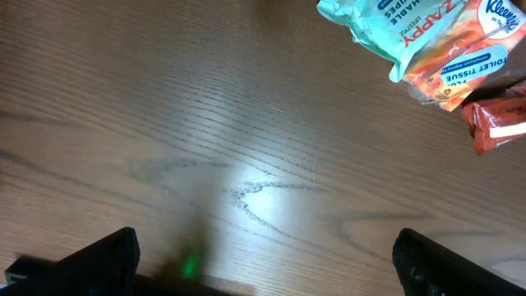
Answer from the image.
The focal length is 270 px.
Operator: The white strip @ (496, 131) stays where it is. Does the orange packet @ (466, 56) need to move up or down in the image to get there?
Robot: down
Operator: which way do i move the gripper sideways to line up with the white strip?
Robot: right
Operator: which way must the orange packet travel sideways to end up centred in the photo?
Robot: left
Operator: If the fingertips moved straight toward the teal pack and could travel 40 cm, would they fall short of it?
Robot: nope
